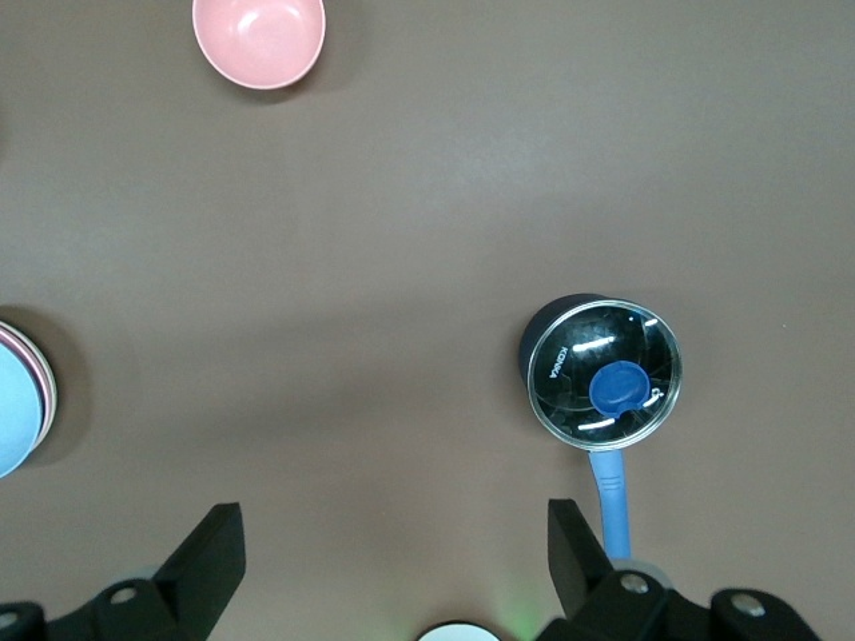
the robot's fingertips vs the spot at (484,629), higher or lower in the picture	higher
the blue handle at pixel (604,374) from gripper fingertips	0.42 m
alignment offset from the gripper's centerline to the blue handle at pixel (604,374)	0.19 m right, 0.04 m down
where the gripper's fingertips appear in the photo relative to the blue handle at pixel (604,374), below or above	below
